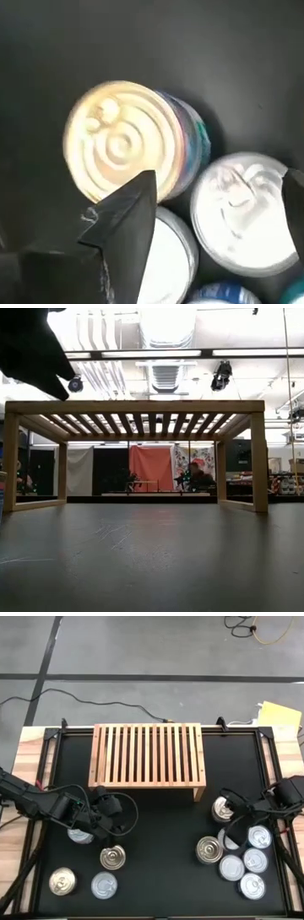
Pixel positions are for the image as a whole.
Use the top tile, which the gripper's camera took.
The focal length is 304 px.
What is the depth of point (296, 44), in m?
0.234
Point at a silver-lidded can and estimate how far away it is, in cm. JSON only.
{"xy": [241, 212], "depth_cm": 21.7}
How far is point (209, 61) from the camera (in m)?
0.255
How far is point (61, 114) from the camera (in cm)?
30.2
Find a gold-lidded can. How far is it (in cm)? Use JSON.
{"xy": [124, 145], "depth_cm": 20.0}
